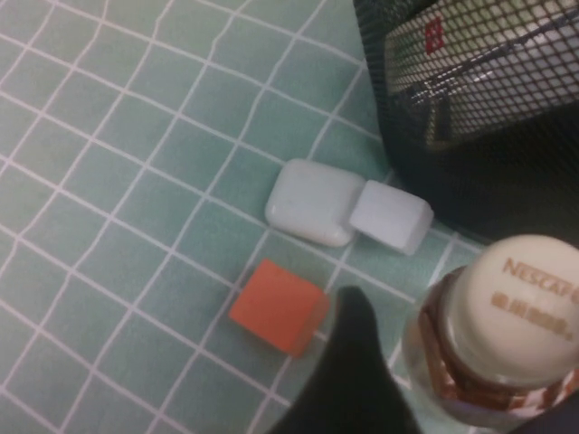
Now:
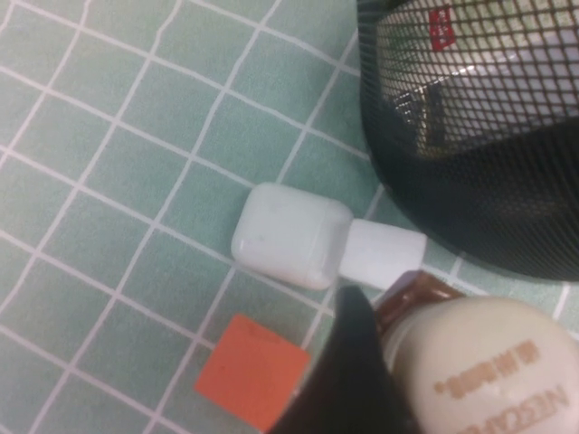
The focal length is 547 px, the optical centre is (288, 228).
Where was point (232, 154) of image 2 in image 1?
[270, 138]
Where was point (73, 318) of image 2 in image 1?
[137, 270]
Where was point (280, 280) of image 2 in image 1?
[306, 240]
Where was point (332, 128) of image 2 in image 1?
[354, 117]
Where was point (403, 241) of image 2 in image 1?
[406, 202]
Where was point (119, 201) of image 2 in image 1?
[178, 177]
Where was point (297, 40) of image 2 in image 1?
[327, 46]
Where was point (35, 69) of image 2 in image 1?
[116, 74]
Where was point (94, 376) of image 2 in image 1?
[152, 316]
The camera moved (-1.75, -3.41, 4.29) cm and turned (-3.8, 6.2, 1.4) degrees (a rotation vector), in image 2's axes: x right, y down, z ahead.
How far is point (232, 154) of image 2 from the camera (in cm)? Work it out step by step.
Same point in image 1: (270, 138)
Lens distortion: small
Without the rotation = (270, 138) rotated by (3.8, -6.2, -1.4) degrees = (207, 100)
Parallax in y = 100 - 154 = -54 px
Pixels from centre = 100 - 228 = -128 px
Depth = (focal length · move down - pixels from centre · move ahead) / parallax = (547 · (-3.41) - (-128) · 4.29) / (-54) = (-1865.27 - (-549.12)) / (-54) = -1316.15 / (-54) = 24.4 cm
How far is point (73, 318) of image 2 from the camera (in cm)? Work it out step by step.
Same point in image 1: (137, 270)
Lens distortion: small
Without the rotation = (137, 270) rotated by (3.8, -6.2, -1.4) degrees = (72, 239)
Parallax in y = 239 - 318 = -79 px
Pixels from centre = 239 - 228 = 11 px
Depth = (focal length · move down - pixels from centre · move ahead) / parallax = (547 · (-3.41) - 11 · 4.29) / (-79) = (-1865.27 - 47.19) / (-79) = -1912.46 / (-79) = 24.2 cm
